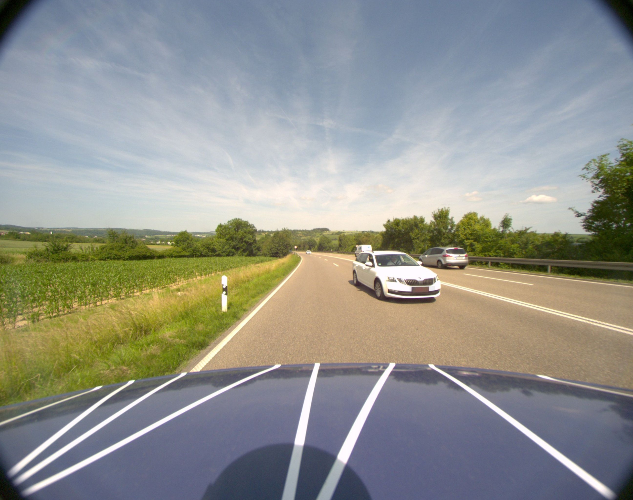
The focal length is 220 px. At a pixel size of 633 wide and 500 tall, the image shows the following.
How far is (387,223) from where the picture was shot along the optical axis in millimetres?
43178

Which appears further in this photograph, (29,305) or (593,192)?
(593,192)

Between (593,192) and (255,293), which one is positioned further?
(593,192)

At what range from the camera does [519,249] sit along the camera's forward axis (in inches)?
641

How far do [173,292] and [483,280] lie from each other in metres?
16.7

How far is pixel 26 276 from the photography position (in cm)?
1729

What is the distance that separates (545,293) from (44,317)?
57.8 feet

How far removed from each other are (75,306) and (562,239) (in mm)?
27411

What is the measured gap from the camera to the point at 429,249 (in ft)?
108

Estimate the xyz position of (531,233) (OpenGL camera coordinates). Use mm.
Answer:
(15951, 1391, -16577)

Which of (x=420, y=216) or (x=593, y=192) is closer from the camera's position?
(x=593, y=192)

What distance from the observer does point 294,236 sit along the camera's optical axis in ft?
249

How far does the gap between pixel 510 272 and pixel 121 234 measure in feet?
170

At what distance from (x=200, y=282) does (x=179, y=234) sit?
3786 cm

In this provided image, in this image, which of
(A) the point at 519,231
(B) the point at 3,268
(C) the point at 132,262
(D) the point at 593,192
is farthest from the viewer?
(C) the point at 132,262

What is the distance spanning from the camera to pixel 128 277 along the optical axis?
1671 centimetres

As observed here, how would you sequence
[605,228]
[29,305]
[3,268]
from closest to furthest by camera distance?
[29,305]
[605,228]
[3,268]

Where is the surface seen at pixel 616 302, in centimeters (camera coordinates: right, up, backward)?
(876, -147, -652)

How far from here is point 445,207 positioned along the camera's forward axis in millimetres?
28081

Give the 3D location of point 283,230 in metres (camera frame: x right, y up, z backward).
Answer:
(-11.50, 7.48, -75.14)

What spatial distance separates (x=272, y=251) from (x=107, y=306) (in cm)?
6034

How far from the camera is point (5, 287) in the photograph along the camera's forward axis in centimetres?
1259

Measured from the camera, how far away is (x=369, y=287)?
7.70 m
